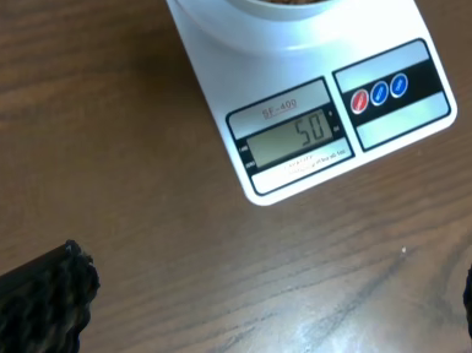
What would a ruler say the display is, lengthwise?
Answer:
Maybe 5.2 centimeters.
the display, width
Answer:
Somewhere near 1.8 centimeters.
